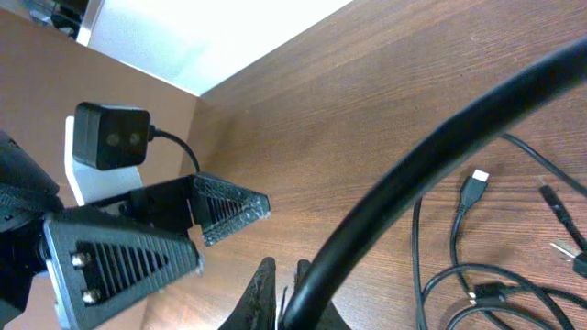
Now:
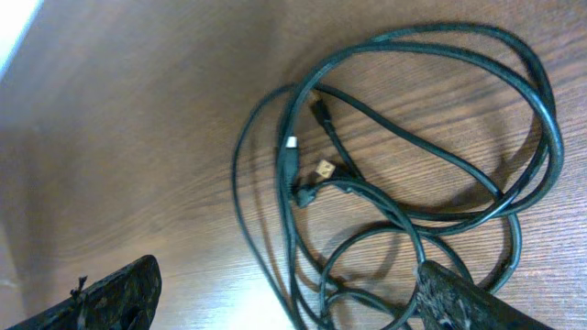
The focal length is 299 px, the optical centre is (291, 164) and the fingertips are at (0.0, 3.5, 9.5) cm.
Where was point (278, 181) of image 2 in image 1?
[459, 203]
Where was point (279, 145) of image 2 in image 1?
[470, 175]
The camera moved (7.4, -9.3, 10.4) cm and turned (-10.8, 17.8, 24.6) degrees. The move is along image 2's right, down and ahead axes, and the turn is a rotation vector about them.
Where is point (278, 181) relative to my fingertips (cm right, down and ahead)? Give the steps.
In image 1: (459, 203)
Lens distortion: small
Corrected for the turn = (459, 203) rotated by (10.8, -17.8, -24.6) degrees = (345, 99)
Disparity in y = 99 - 181 = -82 px
Pixels from centre = 99 - 164 = -65 px
Depth = (focal length · move down - pixels from centre · move ahead) / disparity = (299 · (-9.3) - (-65) · 10.4) / (-82) = (-2780.7 - (-676)) / (-82) = -2104.7 / (-82) = 25.7 cm
Right of the camera = (x - centre x) · depth / focal length = (278 - 291) · 25.7 / 299 = -1.1 cm
Down from the camera = (y - centre y) · depth / focal length = (181 - 164) · 25.7 / 299 = 1.5 cm
Offset = (right, down, depth) - fingertips = (-1.1, 1.5, 25.7) - (0.0, 3.5, 9.5) = (-1.1, -2.0, 16.2) cm
Is that point where the fingertips would close? no
